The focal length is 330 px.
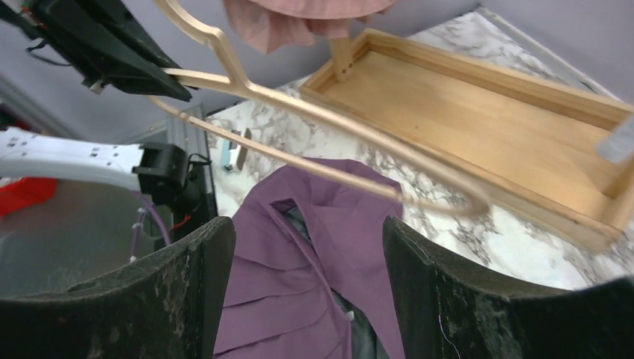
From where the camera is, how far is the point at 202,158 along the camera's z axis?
69.5 cm

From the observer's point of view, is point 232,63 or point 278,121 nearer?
point 232,63

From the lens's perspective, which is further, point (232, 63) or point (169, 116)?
point (169, 116)

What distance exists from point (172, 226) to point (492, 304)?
0.63 metres

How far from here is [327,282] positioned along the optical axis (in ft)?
1.31

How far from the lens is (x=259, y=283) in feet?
1.57

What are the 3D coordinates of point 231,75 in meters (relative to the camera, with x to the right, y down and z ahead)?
(-0.069, -0.084, 0.256)

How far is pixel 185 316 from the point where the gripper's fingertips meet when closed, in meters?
0.07

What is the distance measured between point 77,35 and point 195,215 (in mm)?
397

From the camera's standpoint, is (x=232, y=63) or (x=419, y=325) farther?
(x=232, y=63)

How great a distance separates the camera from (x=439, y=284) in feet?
0.26

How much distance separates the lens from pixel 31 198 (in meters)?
0.72

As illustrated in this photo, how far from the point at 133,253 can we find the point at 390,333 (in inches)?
19.73

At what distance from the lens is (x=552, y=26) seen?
2.099ft

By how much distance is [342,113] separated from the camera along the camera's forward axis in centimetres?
62.8

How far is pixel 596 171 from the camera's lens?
0.49m

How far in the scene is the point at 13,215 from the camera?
73.3 cm

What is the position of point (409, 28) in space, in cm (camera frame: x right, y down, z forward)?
(23.0, -38.8, 81.9)

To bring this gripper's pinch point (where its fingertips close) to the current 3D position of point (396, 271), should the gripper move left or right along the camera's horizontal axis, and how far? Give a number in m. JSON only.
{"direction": "right", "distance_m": 0.034}

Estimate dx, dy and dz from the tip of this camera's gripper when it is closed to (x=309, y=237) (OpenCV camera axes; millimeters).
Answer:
(-8, 56, 288)

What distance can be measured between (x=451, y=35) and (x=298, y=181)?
52.1cm

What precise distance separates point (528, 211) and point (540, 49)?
40.8cm

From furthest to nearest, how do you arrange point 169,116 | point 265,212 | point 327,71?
point 169,116 > point 327,71 > point 265,212

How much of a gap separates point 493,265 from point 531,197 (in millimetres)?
108

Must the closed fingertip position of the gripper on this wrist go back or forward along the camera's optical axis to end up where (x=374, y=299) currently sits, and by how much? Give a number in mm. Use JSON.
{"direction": "forward", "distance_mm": 206}

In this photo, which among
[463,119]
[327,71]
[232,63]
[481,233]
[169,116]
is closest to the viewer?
[232,63]

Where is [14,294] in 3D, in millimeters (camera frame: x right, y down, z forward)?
(-579, 215, 611)
